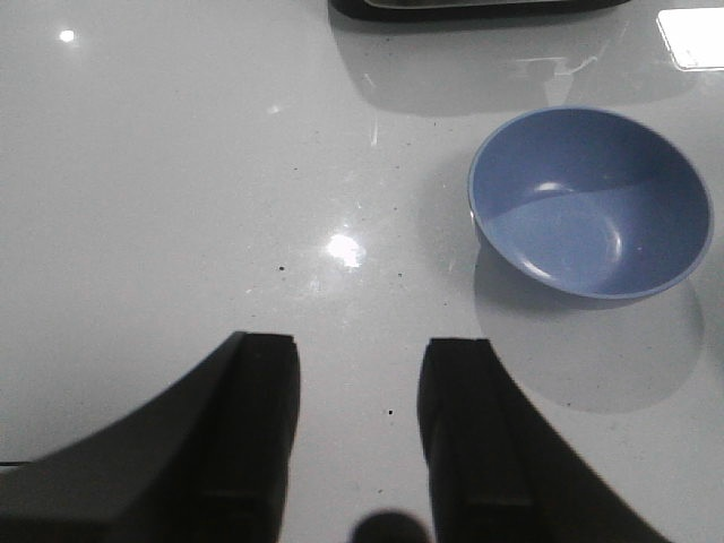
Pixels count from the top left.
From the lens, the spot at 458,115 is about 17 inches away.
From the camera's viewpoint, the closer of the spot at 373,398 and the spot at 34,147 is the spot at 373,398.
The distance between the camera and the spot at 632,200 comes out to 14 inches.
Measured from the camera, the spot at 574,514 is 3 inches away.
